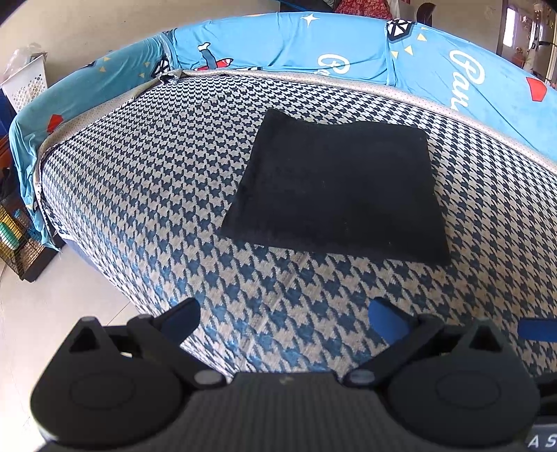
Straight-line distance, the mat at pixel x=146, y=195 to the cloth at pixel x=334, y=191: 0.239 metres.
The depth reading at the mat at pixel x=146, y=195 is 0.307 metres.
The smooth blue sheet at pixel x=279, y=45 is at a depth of 0.515 metres.
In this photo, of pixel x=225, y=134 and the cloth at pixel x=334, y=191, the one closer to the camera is the cloth at pixel x=334, y=191.
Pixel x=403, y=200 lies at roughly 0.248 metres from the camera.
